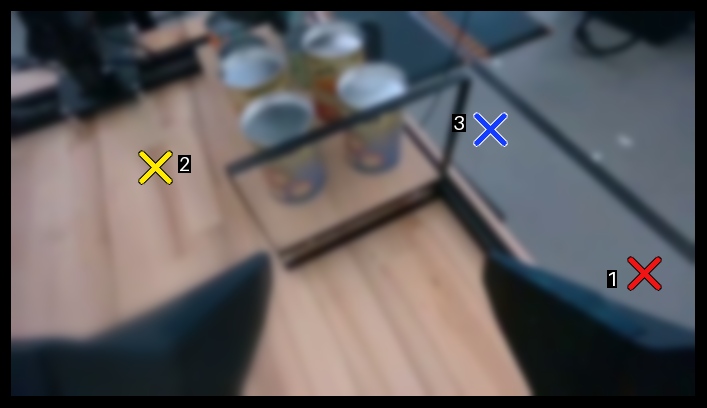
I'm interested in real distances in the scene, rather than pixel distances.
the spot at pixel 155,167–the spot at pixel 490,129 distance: 58 inches
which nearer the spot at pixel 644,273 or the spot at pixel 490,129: the spot at pixel 644,273
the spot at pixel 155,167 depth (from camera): 19 inches
